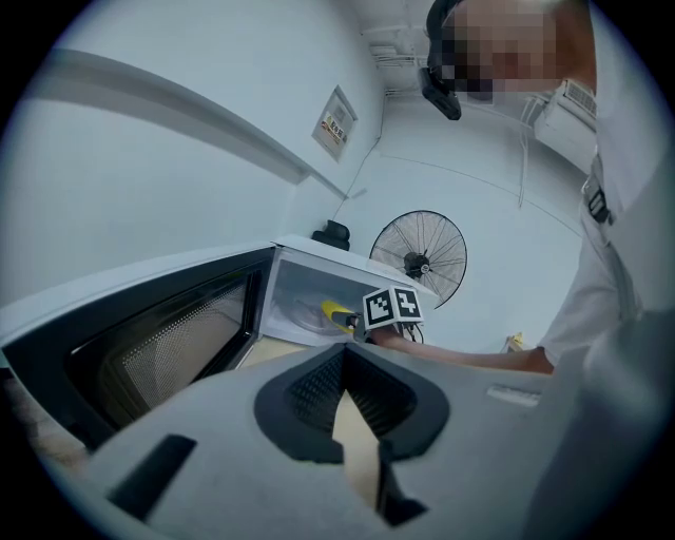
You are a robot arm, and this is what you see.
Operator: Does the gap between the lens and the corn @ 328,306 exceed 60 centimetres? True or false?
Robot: false
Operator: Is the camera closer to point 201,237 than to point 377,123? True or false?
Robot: true
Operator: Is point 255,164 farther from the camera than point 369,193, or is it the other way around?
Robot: point 369,193
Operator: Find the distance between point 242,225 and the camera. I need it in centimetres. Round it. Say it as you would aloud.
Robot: one hundred centimetres
